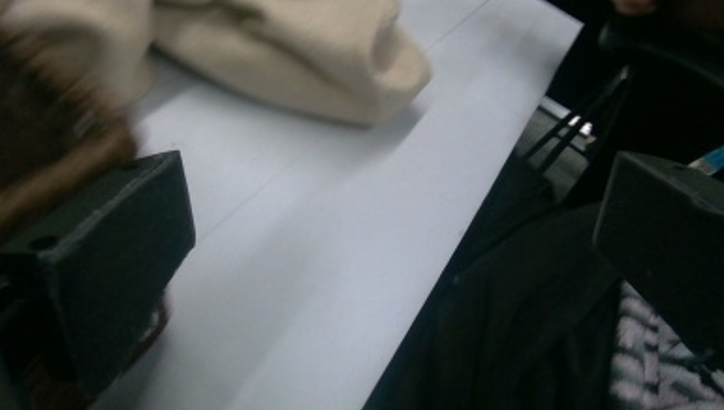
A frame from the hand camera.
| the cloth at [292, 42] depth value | 8.7 inches. |
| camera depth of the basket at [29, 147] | 4.4 inches. |
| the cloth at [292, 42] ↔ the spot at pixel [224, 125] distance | 2.5 inches. |
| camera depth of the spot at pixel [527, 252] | 11.0 inches. |
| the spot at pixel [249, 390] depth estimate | 6.6 inches. |
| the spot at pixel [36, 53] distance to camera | 3.4 inches. |
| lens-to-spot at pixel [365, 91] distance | 9.4 inches. |
